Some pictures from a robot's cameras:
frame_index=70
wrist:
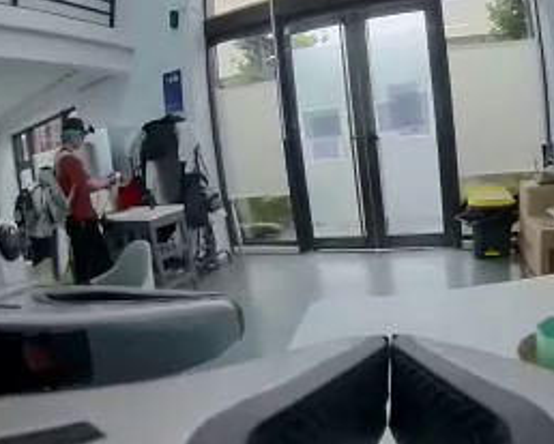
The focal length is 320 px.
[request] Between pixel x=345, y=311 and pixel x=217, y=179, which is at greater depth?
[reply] I think pixel x=217, y=179.
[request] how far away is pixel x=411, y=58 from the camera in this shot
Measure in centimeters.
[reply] It's 259 centimeters away.
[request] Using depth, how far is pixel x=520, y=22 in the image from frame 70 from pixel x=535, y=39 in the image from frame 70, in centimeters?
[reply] Just about 22 centimeters.
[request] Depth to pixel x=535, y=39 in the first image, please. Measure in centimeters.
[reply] The camera is 196 centimeters from pixel x=535, y=39 in the first image.
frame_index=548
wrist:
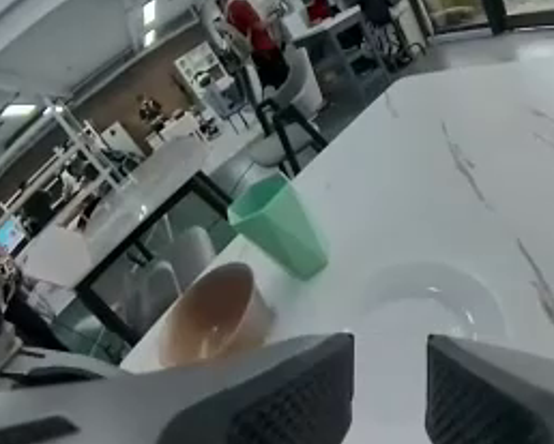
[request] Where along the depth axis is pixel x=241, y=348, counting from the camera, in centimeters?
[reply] Around 28 centimeters.
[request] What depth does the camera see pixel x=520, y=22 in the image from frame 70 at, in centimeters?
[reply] It's about 199 centimeters away.
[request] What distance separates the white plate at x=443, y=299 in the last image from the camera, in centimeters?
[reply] I'd say 22 centimeters.
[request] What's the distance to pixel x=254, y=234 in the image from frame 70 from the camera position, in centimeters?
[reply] Looks like 402 centimeters.
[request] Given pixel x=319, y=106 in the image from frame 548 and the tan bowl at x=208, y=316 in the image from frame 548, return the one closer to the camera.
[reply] That's the tan bowl at x=208, y=316 in the image from frame 548.
